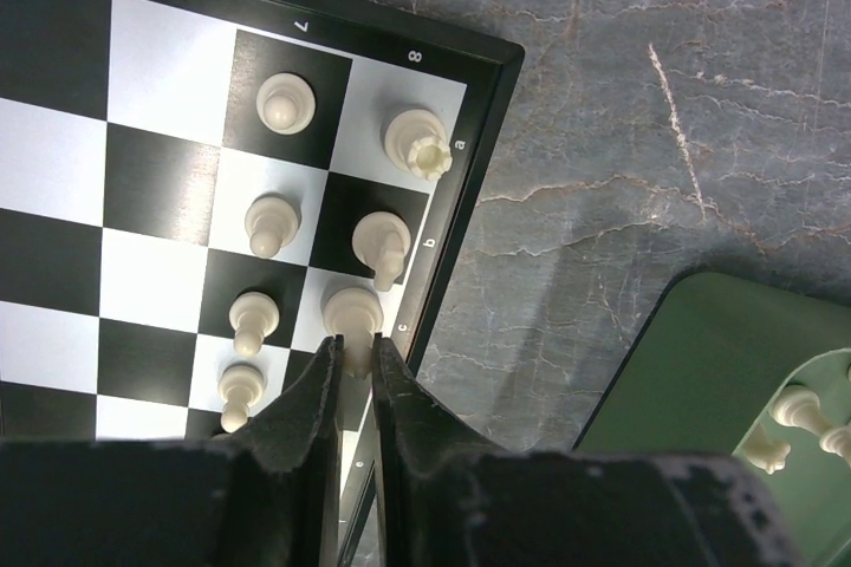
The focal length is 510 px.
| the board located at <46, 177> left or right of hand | Left. |
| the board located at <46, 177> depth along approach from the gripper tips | 4 cm. |
